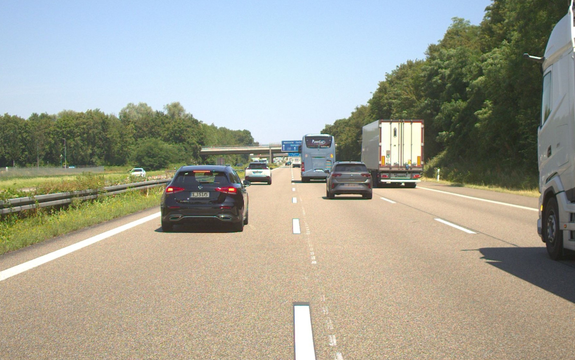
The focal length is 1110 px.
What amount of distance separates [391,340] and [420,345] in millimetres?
383

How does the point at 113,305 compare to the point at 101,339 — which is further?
the point at 113,305

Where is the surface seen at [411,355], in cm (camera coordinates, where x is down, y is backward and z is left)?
(137, -871, -97)

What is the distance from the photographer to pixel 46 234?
2082 cm

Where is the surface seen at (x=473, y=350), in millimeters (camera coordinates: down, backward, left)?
(1363, -8949, -1501)

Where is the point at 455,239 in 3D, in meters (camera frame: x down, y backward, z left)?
(1.15, -21.52, -3.26)

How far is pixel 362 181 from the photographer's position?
4334cm

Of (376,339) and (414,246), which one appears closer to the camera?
(376,339)

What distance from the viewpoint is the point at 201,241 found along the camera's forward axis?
827 inches

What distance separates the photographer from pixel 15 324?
1032 centimetres

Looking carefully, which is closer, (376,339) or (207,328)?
(376,339)

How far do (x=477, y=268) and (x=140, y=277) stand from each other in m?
4.83

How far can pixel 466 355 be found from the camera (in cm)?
881

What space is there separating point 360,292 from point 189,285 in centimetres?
213

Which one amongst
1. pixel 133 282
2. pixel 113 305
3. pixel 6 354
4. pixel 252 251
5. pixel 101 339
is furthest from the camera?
pixel 252 251

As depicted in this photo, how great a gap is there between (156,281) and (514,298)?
4.48 meters

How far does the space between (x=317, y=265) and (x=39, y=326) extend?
664 cm

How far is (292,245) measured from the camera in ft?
66.0

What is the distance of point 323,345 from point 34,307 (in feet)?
12.3

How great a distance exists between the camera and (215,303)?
1193cm

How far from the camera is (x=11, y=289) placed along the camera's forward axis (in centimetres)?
1308

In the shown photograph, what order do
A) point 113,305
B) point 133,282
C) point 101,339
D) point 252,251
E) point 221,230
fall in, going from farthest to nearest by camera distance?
1. point 221,230
2. point 252,251
3. point 133,282
4. point 113,305
5. point 101,339

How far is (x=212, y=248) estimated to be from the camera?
1929 cm
